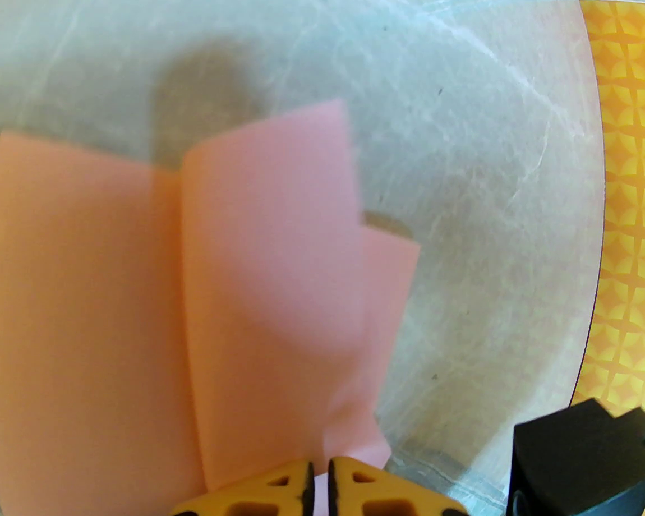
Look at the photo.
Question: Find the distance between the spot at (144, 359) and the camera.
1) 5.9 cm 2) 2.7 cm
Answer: 1) 5.9 cm

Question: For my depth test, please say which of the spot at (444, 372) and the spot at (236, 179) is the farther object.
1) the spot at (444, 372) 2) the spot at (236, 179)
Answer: 1) the spot at (444, 372)

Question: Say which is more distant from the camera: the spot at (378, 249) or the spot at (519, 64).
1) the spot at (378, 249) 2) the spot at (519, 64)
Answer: 2) the spot at (519, 64)

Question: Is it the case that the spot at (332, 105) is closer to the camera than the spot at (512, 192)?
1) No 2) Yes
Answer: 2) Yes

